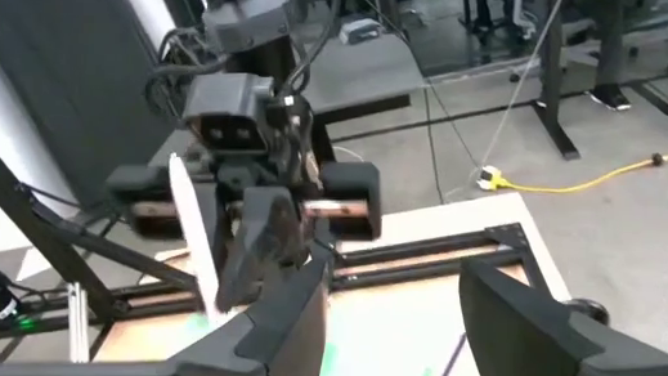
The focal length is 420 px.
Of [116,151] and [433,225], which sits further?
[116,151]

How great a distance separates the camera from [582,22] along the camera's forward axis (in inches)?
109.44

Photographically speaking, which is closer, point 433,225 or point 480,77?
point 433,225

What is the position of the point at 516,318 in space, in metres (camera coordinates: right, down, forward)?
(0.033, 0.024, 0.073)

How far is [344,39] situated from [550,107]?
177.9 cm

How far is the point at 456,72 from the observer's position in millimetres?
3604

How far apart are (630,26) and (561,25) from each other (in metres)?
1.329

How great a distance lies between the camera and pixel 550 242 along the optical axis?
1.853m

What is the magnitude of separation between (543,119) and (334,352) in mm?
2644

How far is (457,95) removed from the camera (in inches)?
136.12

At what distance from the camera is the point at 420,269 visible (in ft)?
2.232

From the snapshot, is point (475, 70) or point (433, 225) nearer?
point (433, 225)

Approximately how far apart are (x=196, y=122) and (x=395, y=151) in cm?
272.8

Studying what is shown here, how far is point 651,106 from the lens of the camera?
2.610 metres

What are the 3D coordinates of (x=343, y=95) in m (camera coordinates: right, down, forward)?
(0.024, -0.232, 1.067)

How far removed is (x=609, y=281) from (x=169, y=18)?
11.754 feet

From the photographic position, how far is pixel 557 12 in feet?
7.364

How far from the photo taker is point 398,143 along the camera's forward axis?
9.920 feet

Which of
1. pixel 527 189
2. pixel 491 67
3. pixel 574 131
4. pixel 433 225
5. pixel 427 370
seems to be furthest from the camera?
pixel 491 67

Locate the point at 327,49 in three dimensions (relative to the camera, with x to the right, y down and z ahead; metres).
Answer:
(-0.020, -0.473, 1.450)

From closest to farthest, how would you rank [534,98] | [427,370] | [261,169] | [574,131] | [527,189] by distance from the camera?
1. [261,169]
2. [427,370]
3. [527,189]
4. [574,131]
5. [534,98]

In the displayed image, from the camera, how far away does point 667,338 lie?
1343 millimetres

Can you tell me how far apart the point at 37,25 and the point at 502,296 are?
3477mm
